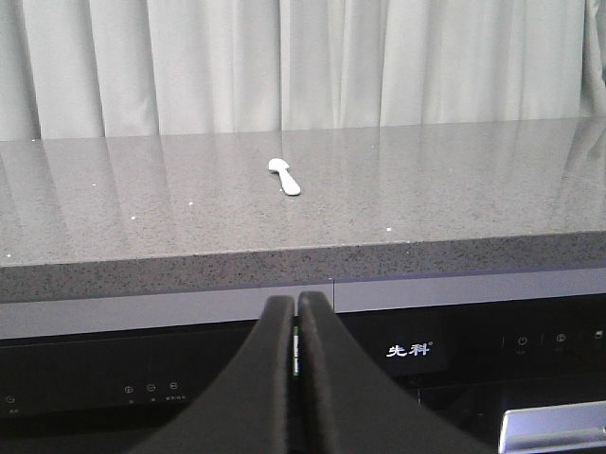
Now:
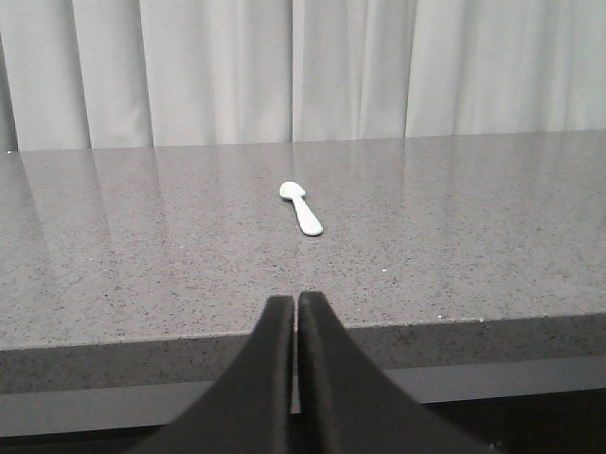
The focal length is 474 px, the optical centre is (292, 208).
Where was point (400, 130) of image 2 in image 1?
[375, 120]
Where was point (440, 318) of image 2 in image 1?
[379, 241]
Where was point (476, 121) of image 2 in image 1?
[441, 112]
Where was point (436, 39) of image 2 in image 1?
[405, 40]
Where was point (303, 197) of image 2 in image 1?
[287, 169]
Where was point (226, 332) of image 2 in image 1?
[226, 251]
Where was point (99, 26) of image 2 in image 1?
[113, 30]
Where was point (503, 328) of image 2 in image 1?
[424, 248]
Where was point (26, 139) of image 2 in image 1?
[48, 129]
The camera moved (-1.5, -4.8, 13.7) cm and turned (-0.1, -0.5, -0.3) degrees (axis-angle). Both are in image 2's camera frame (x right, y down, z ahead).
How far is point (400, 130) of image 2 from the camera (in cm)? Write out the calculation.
Same point in image 1: (375, 120)
Lens distortion: small
Corrected for the turn = (375, 120) rotated by (0.1, 0.5, 0.3) degrees = (380, 119)
Parallax in x = 380 - 400 = -20 px
Pixels from centre = 380 - 292 = 88 px
Depth = (focal length · move right - pixels from centre · move ahead) / parallax = (474 · (-1.5) - 88 · 13.7) / (-20) = (-711 - 1205.6) / (-20) = -1916.6 / (-20) = 95.8 cm
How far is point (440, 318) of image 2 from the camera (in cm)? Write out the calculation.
Same point in image 1: (379, 241)
Lens distortion: small
Corrected for the turn = (379, 241) rotated by (0.1, 0.5, 0.3) degrees = (383, 241)
Parallax in y = 241 - 318 = -77 px
Pixels from centre = 241 - 208 = 33 px
Depth = (focal length · move down - pixels from centre · move ahead) / parallax = (474 · (-4.8) - 33 · 13.7) / (-77) = (-2275.2 - 452.1) / (-77) = -2727.3 / (-77) = 35.4 cm
